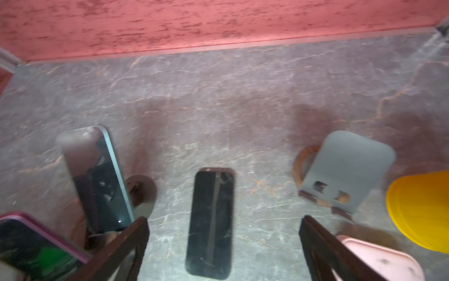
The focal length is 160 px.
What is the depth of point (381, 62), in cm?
31.2
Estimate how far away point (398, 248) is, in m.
0.22
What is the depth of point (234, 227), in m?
0.26
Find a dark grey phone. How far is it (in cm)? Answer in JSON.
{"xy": [208, 259], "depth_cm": 24.2}
